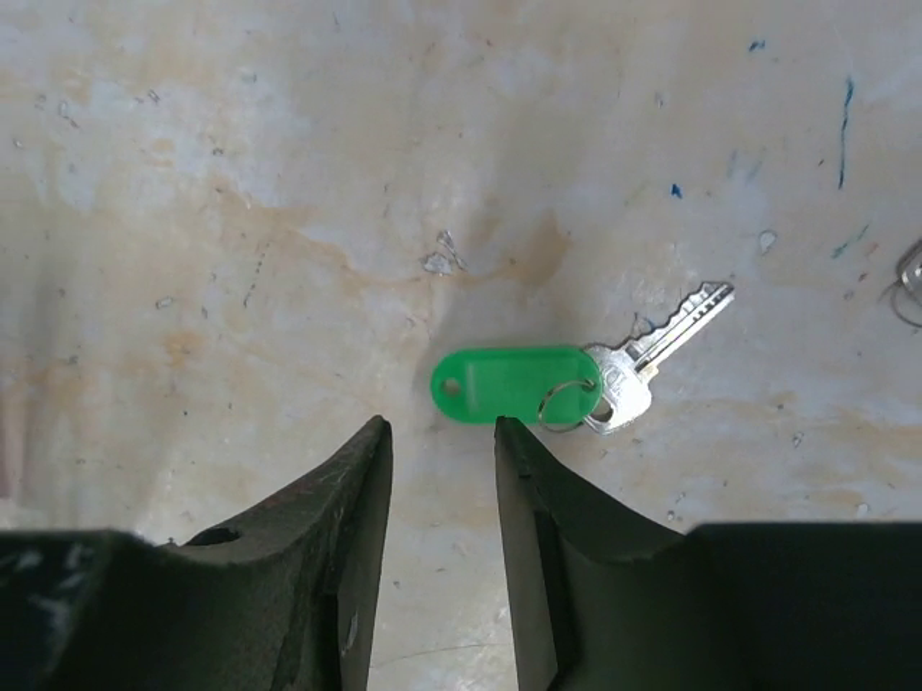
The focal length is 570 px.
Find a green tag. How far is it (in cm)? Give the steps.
Location: (479, 387)
Endpoints: (431, 385), (601, 385)
Apparent span = 601 - 431 = 170 px
Physical span ≈ 4.8 cm
Depth = focal length · physical span / apparent span = 570 · 4.8 / 170 = 16.1 cm
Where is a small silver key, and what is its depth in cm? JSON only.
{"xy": [628, 366], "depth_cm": 15.6}
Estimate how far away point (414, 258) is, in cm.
15.5
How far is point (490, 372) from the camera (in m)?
0.16
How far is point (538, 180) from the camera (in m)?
0.14
